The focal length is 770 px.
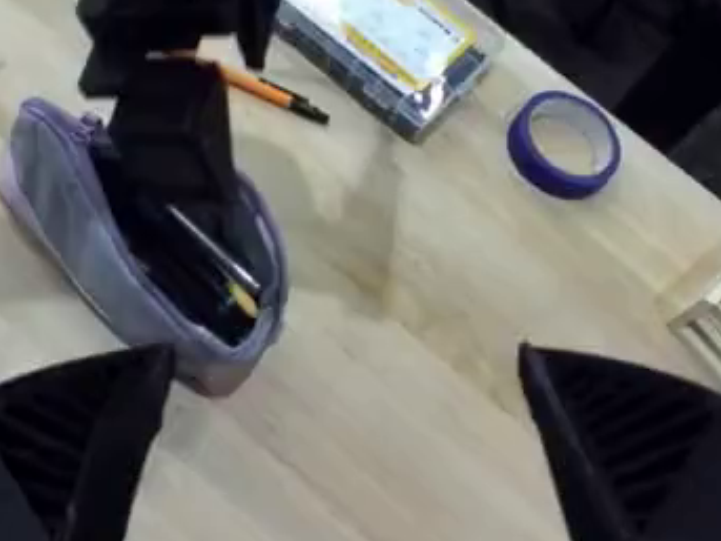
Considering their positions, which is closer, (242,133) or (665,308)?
(242,133)

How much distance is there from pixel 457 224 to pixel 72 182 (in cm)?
30.2

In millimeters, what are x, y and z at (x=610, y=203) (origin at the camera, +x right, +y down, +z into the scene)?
(216, -58, 674)

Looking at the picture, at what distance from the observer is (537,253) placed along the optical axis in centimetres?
62.8

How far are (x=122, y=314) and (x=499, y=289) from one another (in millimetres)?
290

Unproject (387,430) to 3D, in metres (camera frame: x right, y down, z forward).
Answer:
(0.019, 0.110, 0.527)

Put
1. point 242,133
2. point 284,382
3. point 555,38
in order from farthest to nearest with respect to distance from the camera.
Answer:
point 555,38, point 242,133, point 284,382

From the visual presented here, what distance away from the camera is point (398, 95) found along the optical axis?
0.61m

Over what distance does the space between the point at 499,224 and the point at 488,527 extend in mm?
241

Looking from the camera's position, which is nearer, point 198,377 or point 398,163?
point 198,377

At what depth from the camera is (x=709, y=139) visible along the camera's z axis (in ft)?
6.90

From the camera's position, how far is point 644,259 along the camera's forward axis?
0.66 metres

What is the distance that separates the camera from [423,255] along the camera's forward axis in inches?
23.49

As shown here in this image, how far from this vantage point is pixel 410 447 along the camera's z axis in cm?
52.7

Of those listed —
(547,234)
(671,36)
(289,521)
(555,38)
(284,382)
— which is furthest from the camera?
(671,36)

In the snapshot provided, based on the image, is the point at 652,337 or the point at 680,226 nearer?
the point at 652,337

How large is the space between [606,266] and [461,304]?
141 millimetres

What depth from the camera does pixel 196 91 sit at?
307mm

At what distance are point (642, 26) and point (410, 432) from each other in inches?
77.19

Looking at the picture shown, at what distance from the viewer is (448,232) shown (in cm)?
61.2

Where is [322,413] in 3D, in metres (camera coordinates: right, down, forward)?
(-0.026, 0.097, 0.519)

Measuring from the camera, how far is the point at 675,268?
0.66 metres

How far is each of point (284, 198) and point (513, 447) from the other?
0.25m
